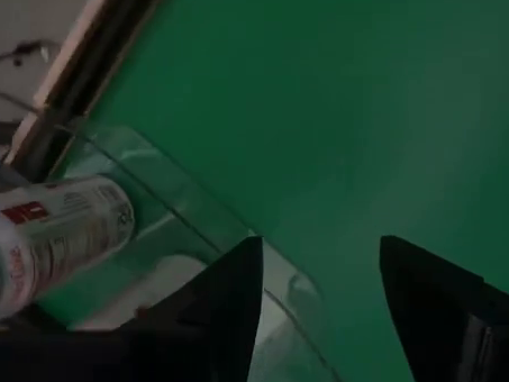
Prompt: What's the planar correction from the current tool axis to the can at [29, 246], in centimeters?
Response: Left 14.0 cm, then down 3.3 cm.

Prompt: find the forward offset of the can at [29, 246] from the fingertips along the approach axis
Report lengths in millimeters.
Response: Approx. 65 mm.

